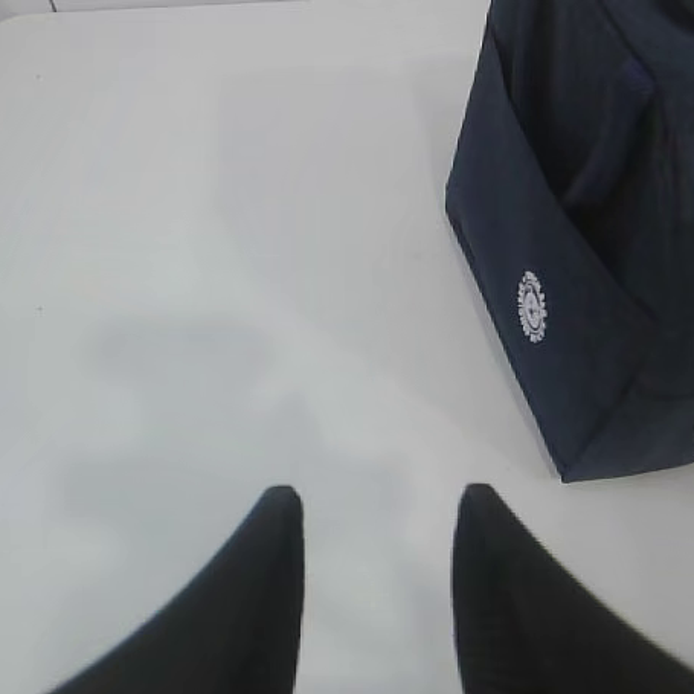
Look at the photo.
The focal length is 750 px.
Which direction along each gripper axis, and how far, to get the fingertips on the bag at pixel <649, 182>?
right by 89 mm, then up by 36 mm, then forward by 150 mm
